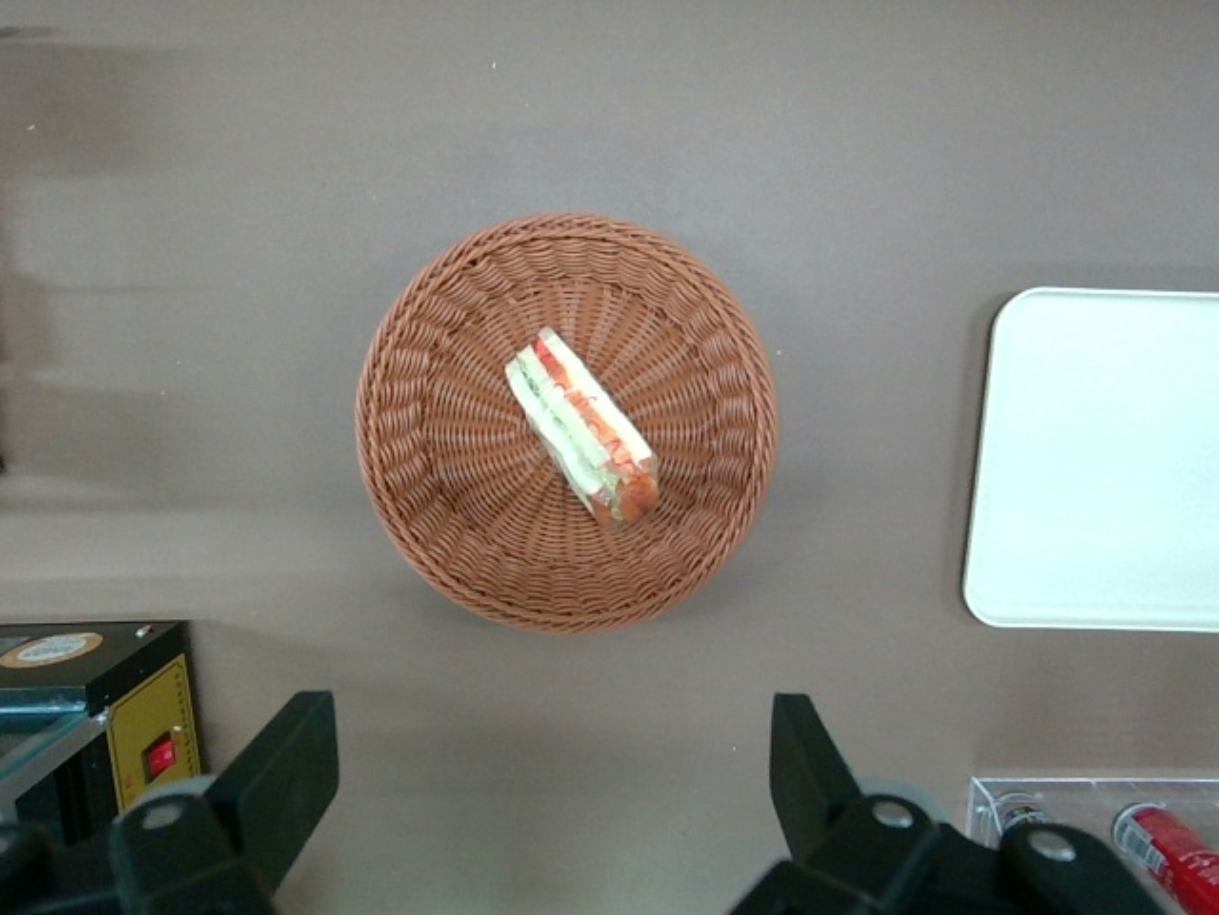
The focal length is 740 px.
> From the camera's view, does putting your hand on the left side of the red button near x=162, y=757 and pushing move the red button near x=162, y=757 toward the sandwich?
yes
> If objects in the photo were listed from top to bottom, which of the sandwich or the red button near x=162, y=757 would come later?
the red button
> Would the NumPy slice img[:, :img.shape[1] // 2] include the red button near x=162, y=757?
yes
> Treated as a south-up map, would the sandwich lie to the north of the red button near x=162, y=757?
no
